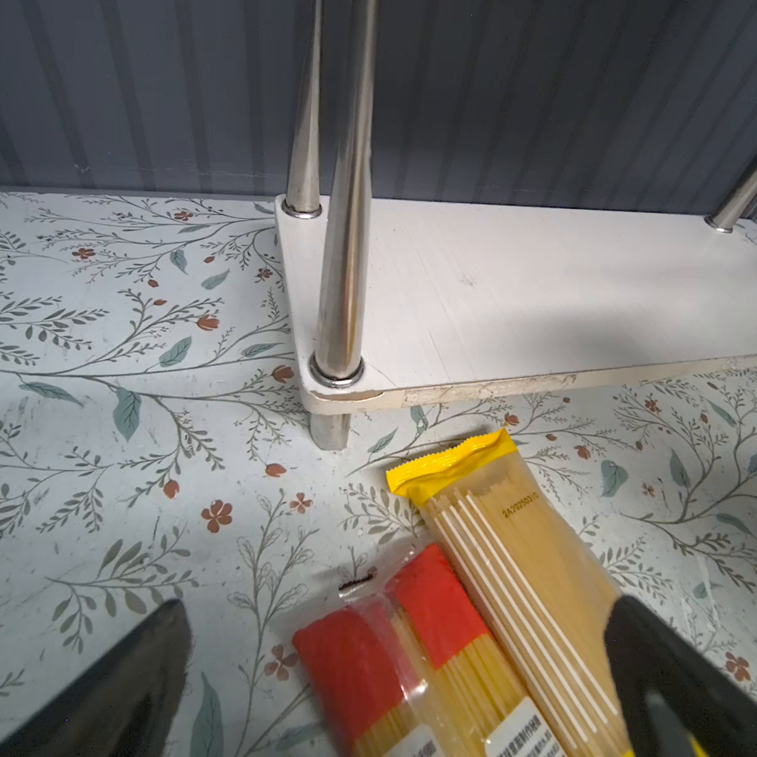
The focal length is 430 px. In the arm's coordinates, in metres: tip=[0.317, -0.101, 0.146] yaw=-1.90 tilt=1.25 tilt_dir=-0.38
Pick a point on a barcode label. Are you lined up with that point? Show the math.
Barcode label: at (521, 727)
Spot straight below the gripper: (350, 716)
Error right in the image ≈ 0.073 m
Error up in the image ≈ -0.003 m
Image right, in the arm's axes = (cos(yaw), sin(yaw)) = (cos(-1.90), sin(-1.90)) = (-0.323, -0.946)
Image up, in the arm's axes = (-sin(yaw), cos(yaw)) = (0.946, -0.323)
Move = error right · image right + error up · image up = 0.073 · (-0.323, -0.946) + (-0.003) · (0.946, -0.323) = (-0.026, -0.068) m
New position = tip + move = (0.317, -0.101) + (-0.026, -0.068) = (0.291, -0.169) m
Distance to move = √((-0.026)² + (-0.068)²) = 0.073 m
Lined up (within 0.02 m)? 0.073 ≥ 0.02, so no
